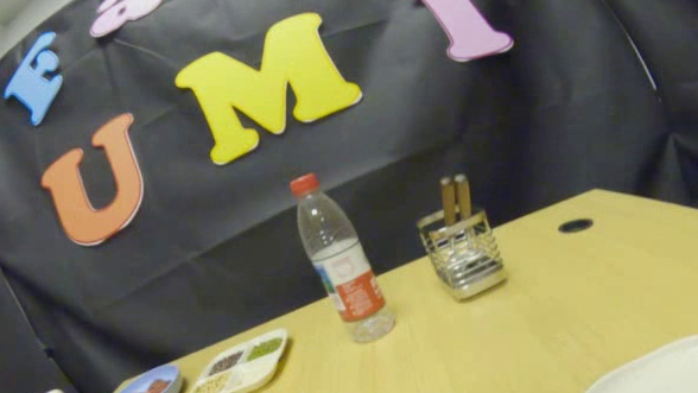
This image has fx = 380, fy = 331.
Q1. What is the direct line distance between the white divided dish at pixel (x=242, y=367) and pixel (x=179, y=156) in metres?
A1. 0.571

Q2. Depth-wise, pixel (x=353, y=373) or the white divided dish at pixel (x=242, y=367): which comes first?
A2. pixel (x=353, y=373)

Q3. Of pixel (x=179, y=156) and pixel (x=525, y=375), which one is farther from the camera?
A3. pixel (x=179, y=156)

Q4. Find the depth of pixel (x=251, y=249). In metres, please.
A4. 0.814

Q5. whats closer to the camera pixel (x=287, y=297) or pixel (x=322, y=220)
A5. pixel (x=322, y=220)

Q6. Judging from the image, how far is pixel (x=182, y=78) from pixel (x=353, y=373) in metres?
A6. 0.835

Q7. the depth at pixel (x=182, y=78) in metres?
A7. 0.827

Q8. need distance pixel (x=322, y=220) to pixel (x=525, y=375)
In metres, please.
A8. 0.284

